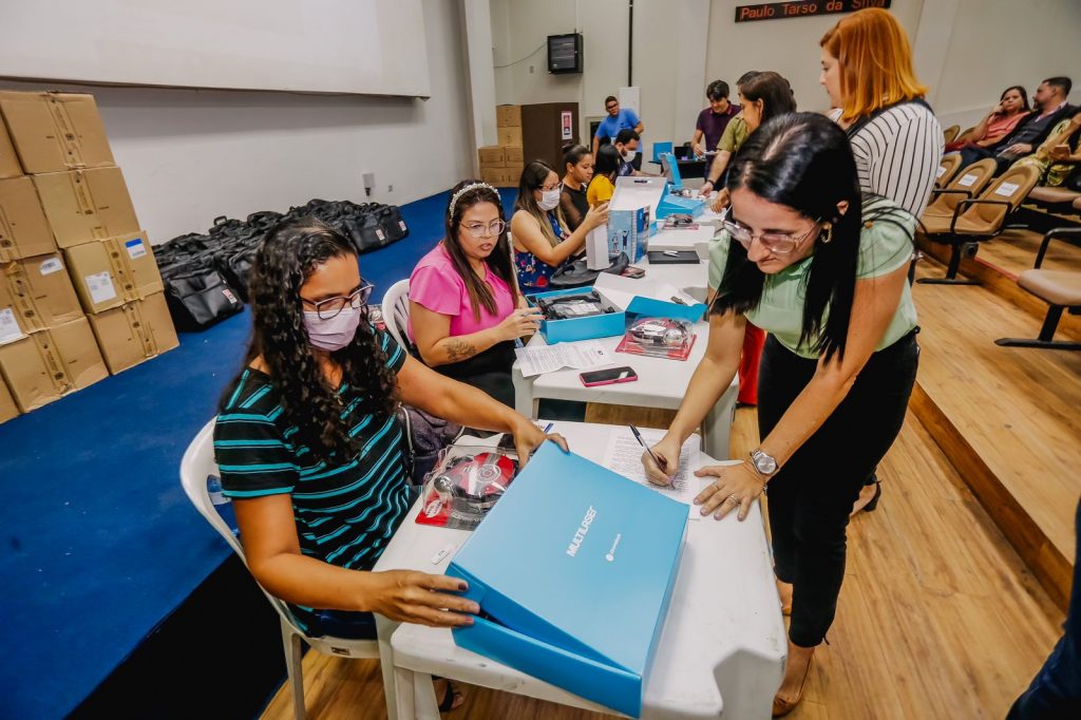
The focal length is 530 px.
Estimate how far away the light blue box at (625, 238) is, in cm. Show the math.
Edges: (630, 209), (631, 263)
Actual size: about 26.2 cm
Size in pixels = sqrt((631 - 630)^2 + (263 - 209)^2) = 54 px
Distance from the camera = focal length * actual size / size in pixels = 530 * 26.2 / 54 = 257.1 cm
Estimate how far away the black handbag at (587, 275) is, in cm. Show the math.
Edges: (550, 278), (629, 264)
Actual size: about 37.6 cm
Size in pixels = sqrt((629 - 550)^2 + (278 - 264)^2) = 80 px
Distance from the camera = focal length * actual size / size in pixels = 530 * 37.6 / 80 = 249.1 cm
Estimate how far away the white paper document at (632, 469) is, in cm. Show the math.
Edges: (605, 458), (692, 473)
Actual size: about 19.6 cm
Size in pixels = sqrt((692 - 605)^2 + (473 - 458)^2) = 88 px
Distance from the camera = focal length * actual size / size in pixels = 530 * 19.6 / 88 = 118.0 cm
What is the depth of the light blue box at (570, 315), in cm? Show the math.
Edges: (539, 325), (624, 315)
Actual size: about 29.1 cm
Size in pixels = sqrt((624 - 539)^2 + (325 - 315)^2) = 86 px
Distance from the camera = focal length * actual size / size in pixels = 530 * 29.1 / 86 = 179.3 cm
